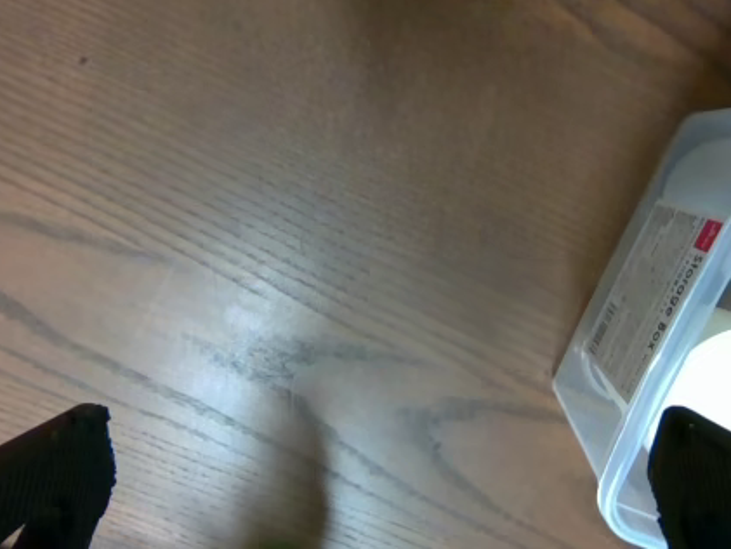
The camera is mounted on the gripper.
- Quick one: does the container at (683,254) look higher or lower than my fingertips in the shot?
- higher
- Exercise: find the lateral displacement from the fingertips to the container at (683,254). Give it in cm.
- right by 12.1 centimeters
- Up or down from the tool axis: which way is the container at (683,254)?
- down
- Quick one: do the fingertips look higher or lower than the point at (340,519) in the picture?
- higher
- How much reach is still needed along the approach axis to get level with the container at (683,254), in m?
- ~0.123 meters
